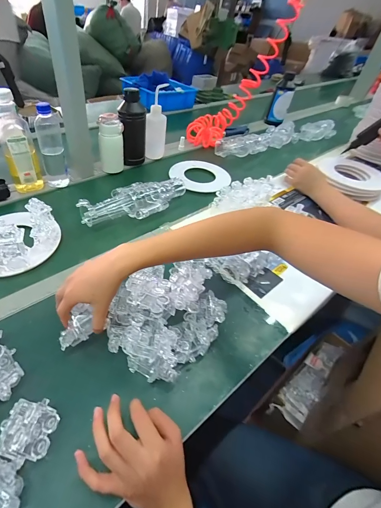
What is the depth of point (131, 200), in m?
0.623
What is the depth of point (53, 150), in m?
0.662
